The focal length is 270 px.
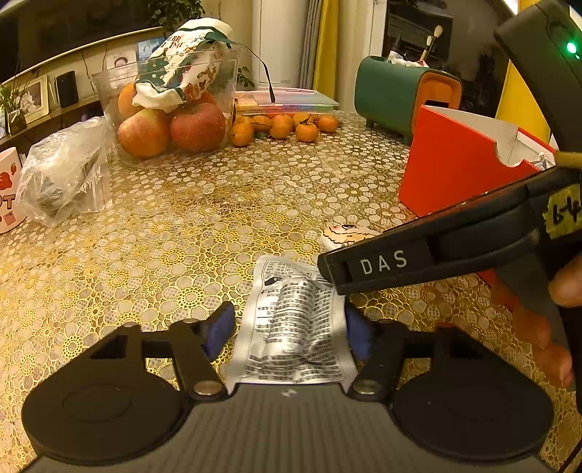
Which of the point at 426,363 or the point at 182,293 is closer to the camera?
the point at 426,363

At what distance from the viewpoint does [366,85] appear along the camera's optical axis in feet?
1.373

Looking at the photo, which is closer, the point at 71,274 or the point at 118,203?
the point at 71,274

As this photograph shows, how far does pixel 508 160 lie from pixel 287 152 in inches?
14.74

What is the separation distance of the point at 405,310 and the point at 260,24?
165.6 cm

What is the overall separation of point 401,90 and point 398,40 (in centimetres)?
151.1

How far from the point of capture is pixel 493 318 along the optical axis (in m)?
0.162

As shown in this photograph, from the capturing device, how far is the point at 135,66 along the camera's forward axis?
0.894ft

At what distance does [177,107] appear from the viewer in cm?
31.4

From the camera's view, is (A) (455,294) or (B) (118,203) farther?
(B) (118,203)

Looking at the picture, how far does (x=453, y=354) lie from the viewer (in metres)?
0.074

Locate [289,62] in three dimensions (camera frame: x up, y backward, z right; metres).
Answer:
(1.025, -1.311, 0.006)

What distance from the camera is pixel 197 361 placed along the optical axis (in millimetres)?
70

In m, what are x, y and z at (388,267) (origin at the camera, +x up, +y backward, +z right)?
(-0.010, -0.098, 0.038)

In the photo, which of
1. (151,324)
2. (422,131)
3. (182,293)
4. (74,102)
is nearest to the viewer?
(151,324)

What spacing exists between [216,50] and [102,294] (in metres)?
0.335

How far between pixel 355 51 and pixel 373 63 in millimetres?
1167

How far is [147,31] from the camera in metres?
1.071

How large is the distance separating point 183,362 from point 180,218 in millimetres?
194

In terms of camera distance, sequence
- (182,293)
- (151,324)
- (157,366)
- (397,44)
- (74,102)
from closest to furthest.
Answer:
(157,366), (151,324), (182,293), (74,102), (397,44)

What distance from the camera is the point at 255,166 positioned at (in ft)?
1.068

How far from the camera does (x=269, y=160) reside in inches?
13.45

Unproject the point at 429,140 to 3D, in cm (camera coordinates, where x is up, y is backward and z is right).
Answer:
(9.3, -21.4, 13.0)
